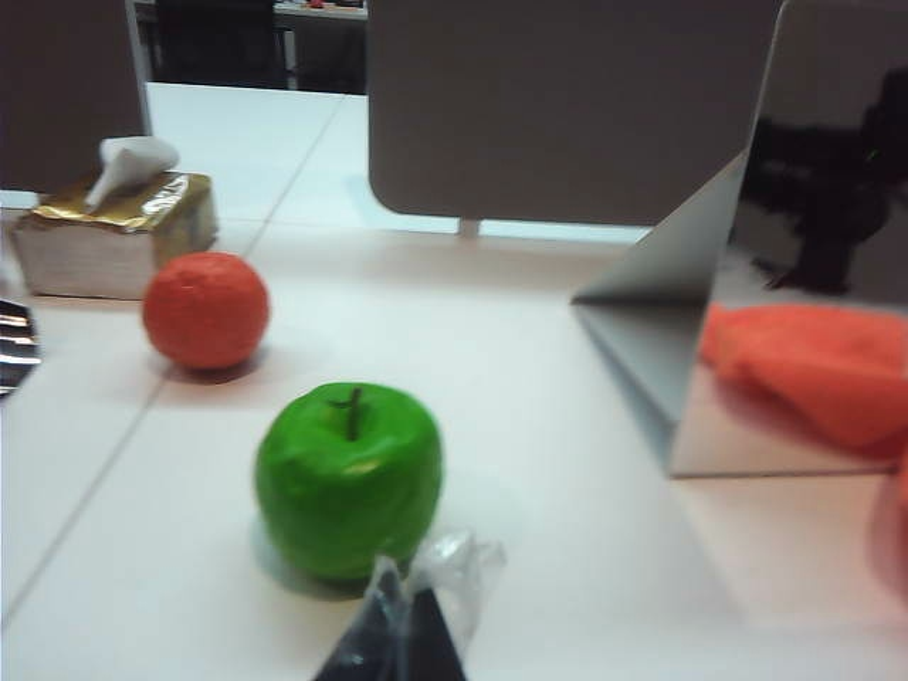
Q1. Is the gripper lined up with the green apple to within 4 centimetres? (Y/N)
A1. N

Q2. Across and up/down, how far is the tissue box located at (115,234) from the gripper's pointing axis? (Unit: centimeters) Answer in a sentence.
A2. It's 24.2 centimetres left and 7.6 centimetres down in the gripper's frame.

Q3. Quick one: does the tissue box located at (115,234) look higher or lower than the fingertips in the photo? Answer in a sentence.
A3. The tissue box located at (115,234) is higher in the photo.

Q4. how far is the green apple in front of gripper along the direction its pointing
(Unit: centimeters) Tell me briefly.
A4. 12.3 centimetres forward.

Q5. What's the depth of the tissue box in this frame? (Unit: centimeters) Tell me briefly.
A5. About 45.7 centimetres.

